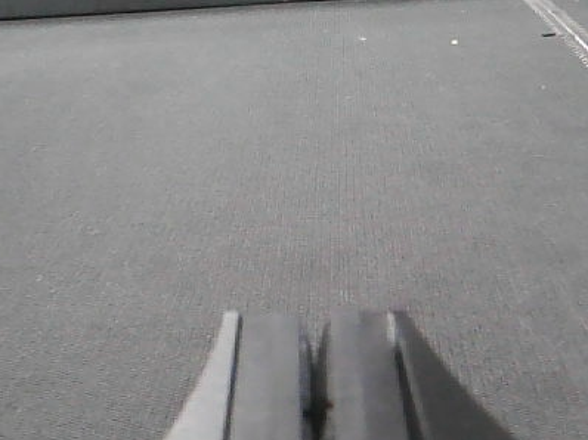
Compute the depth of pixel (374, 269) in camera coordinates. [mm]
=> I'd estimate 374 millimeters.
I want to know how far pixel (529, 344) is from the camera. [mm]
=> The depth is 317 millimeters.
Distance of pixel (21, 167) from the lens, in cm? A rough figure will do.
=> Around 52 centimeters.
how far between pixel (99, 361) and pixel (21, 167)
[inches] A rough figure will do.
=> That's roughly 9 inches.
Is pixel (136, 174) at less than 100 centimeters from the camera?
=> yes
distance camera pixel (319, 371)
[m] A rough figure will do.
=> Roughly 0.10 meters.
